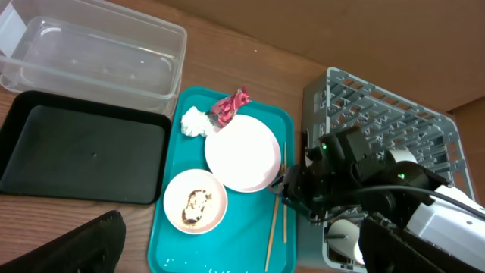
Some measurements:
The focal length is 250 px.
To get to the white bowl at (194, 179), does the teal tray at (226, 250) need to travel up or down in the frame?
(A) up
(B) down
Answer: A
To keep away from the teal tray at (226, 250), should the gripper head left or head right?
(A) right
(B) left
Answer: A
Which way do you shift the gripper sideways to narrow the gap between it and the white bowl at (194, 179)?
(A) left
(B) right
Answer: A
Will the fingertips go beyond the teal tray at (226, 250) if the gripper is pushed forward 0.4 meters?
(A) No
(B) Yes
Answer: B
